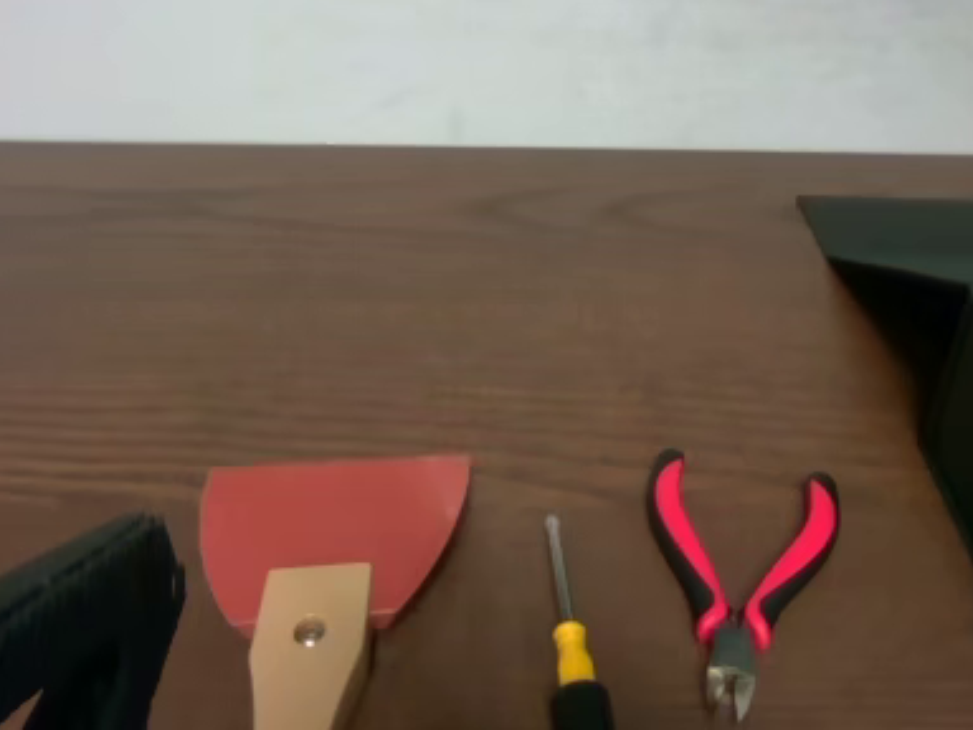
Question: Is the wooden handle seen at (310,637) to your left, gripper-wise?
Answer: yes

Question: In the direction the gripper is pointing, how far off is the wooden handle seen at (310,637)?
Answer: It's 110 mm.

